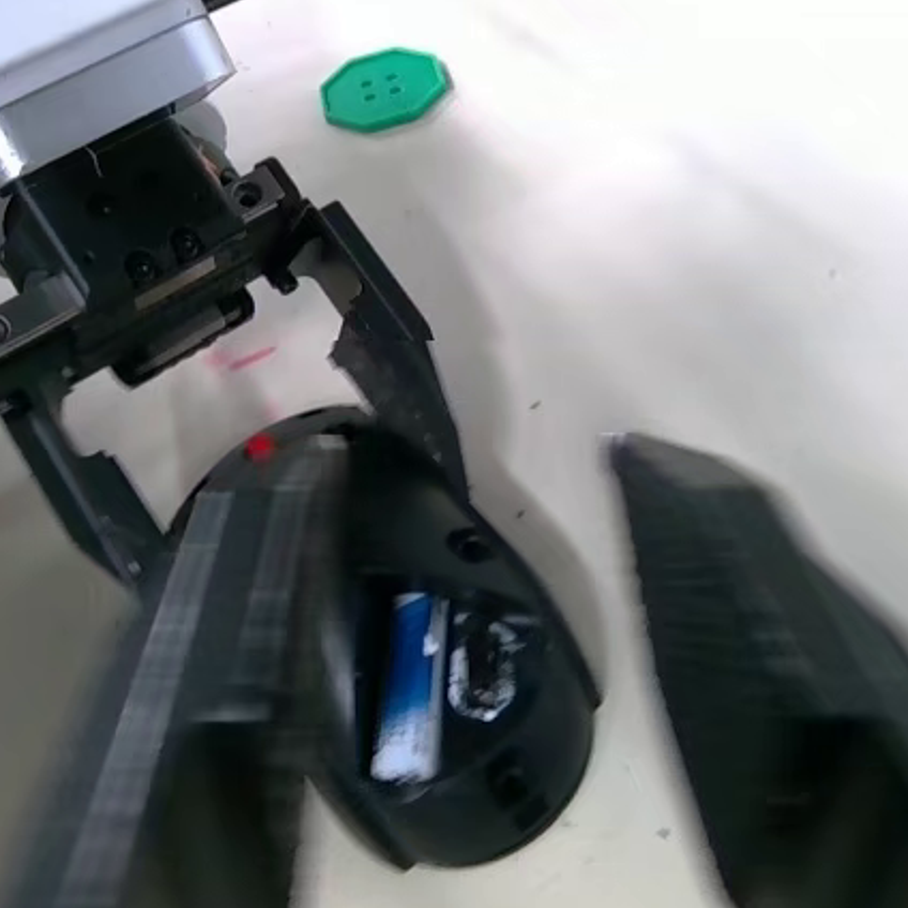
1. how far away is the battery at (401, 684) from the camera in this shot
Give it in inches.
I'd say 6.2 in.
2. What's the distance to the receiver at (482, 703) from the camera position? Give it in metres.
Looks like 0.153 m.
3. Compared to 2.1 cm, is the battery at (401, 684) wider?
no
